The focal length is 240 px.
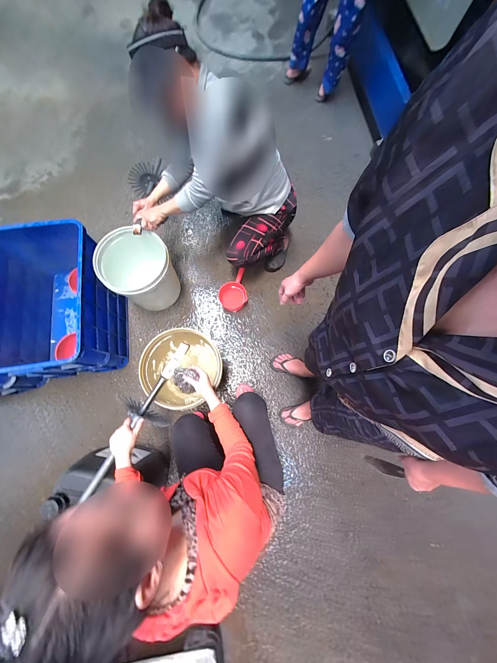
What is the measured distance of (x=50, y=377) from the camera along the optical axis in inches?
47.59

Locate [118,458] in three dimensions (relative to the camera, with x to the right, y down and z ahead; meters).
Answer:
(-0.418, 0.407, 0.758)

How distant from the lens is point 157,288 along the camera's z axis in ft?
3.487

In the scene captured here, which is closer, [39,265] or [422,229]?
[422,229]

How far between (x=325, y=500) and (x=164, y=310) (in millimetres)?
1266

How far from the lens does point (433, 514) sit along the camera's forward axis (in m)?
1.140

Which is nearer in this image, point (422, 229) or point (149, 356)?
point (422, 229)

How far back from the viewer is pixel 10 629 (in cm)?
24.6

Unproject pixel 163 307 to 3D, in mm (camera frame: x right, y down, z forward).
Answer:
(-467, -131, 1301)

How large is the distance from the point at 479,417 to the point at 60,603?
46.2cm

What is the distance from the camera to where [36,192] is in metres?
1.418

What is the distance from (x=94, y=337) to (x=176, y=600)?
89.5cm

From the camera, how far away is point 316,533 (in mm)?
1094

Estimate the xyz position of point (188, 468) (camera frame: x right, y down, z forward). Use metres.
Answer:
(-0.211, 0.483, 0.832)

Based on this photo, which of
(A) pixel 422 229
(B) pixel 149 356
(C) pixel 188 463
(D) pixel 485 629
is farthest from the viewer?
(D) pixel 485 629

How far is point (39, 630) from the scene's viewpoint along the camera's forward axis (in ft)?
0.813

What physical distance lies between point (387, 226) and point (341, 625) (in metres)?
1.587

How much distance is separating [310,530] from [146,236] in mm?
1553

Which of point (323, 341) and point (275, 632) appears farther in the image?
point (275, 632)

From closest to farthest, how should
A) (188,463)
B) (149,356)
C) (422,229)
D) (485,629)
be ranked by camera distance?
(422,229) → (188,463) → (149,356) → (485,629)

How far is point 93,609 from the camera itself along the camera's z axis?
0.271 metres

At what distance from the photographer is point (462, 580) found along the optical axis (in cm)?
108.9

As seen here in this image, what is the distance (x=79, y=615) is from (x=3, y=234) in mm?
1354
